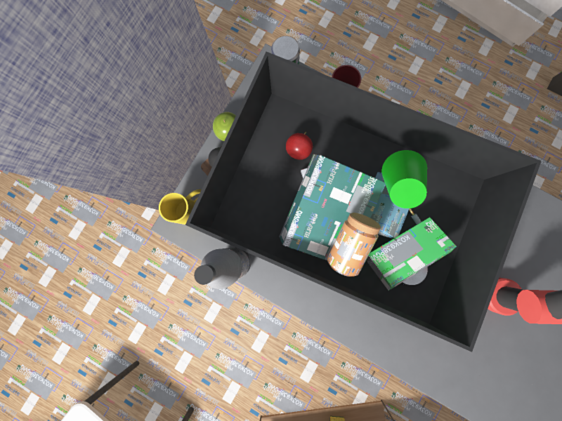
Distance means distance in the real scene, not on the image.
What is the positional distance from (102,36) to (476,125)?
1.859m

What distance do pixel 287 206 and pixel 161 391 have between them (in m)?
1.454

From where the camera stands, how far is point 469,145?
2.163ft

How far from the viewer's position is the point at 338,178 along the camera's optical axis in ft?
2.129

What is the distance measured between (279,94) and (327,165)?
0.932 feet

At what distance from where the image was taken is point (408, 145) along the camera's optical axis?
776 mm

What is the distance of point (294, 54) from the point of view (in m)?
0.702

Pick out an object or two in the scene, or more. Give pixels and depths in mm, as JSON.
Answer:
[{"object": "jar", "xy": [353, 244], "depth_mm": 599}, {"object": "cup", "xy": [406, 178], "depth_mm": 549}, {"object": "bottle", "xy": [223, 267], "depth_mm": 544}, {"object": "mug", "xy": [177, 207], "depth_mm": 790}]

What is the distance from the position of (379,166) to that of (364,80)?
1223 millimetres

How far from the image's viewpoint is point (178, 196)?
72.0 cm

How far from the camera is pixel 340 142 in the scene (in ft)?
2.625

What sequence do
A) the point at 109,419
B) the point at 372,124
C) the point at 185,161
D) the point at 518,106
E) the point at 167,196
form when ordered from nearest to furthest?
the point at 167,196 < the point at 372,124 < the point at 185,161 < the point at 109,419 < the point at 518,106

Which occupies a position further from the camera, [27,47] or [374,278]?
[374,278]

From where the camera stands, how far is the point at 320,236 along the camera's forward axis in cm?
67.1

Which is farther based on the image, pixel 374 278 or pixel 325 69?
pixel 325 69

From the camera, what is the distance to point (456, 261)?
0.749 m

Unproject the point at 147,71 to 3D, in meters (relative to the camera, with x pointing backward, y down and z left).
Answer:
(-0.833, -0.373, 0.358)

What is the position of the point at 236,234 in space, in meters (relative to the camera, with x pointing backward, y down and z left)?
(-0.781, 0.061, 0.112)
